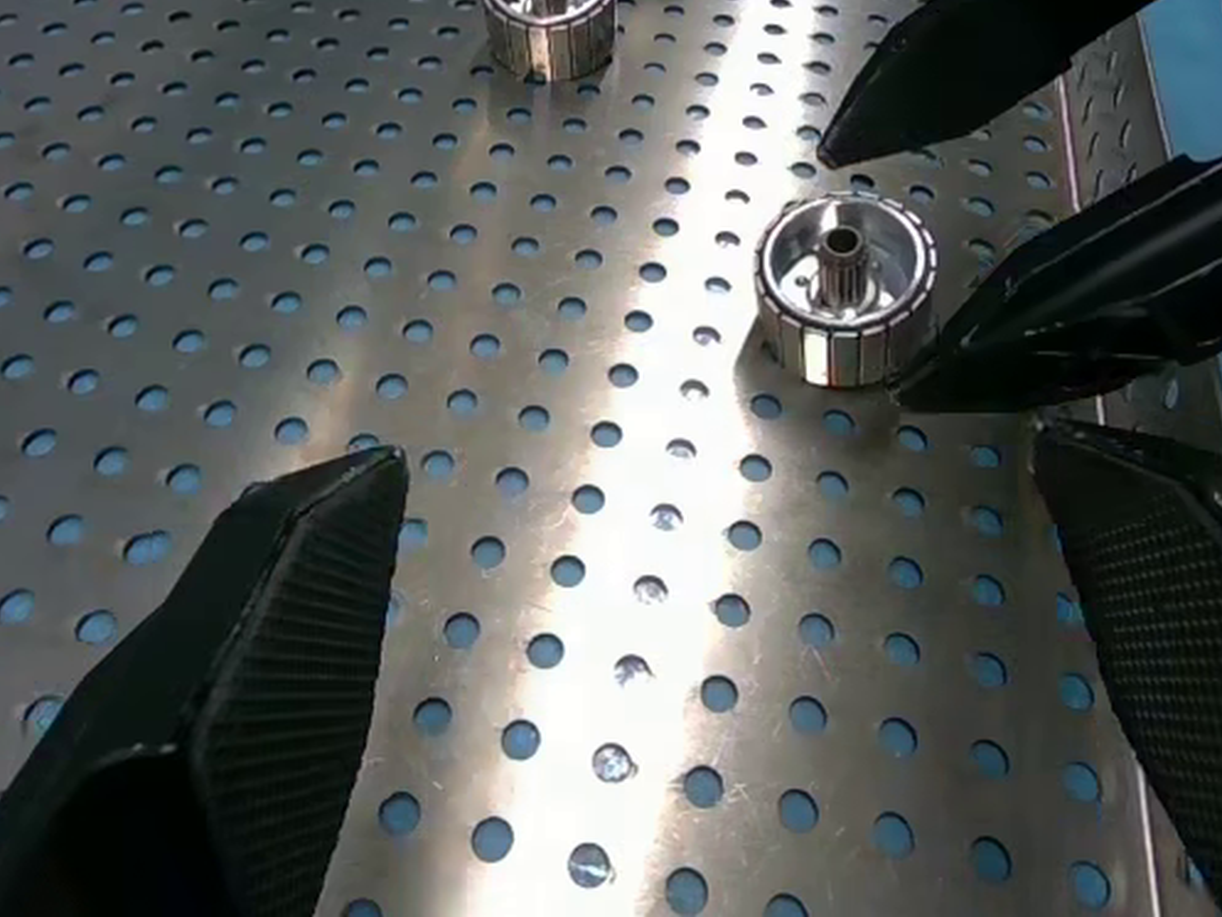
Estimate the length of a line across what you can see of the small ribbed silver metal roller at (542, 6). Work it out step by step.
Physical size ≈ 3.4 cm
Edges: (485, 6), (613, 6)
Size in pixels = 613 - 485 = 128 px
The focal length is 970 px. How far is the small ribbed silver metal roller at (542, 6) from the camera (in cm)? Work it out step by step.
Depth = focal length * physical size / size in pixels = 970 * 3.4 / 128 = 25.8 cm
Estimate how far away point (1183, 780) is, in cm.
7.9
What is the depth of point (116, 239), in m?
0.226
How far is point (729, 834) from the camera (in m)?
0.154
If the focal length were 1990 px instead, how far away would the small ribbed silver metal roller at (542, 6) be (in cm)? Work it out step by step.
Depth = focal length * physical size / size in pixels = 1990 * 3.4 / 128 = 52.9 cm
